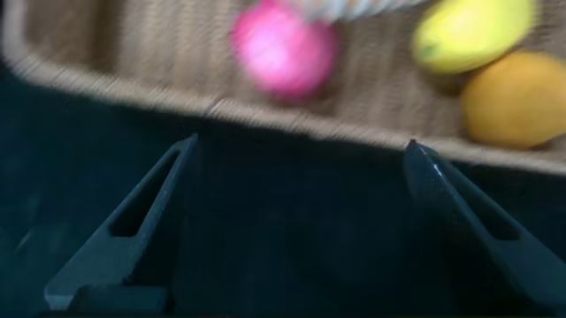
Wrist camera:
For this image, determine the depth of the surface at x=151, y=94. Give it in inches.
about 7.1 inches
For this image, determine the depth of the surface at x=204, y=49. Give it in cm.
about 24.1 centimeters
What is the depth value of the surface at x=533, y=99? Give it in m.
about 0.182 meters
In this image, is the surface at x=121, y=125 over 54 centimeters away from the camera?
no
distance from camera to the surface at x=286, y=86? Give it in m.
about 0.183 meters
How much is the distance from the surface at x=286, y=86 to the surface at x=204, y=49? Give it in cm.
about 10.0 centimeters
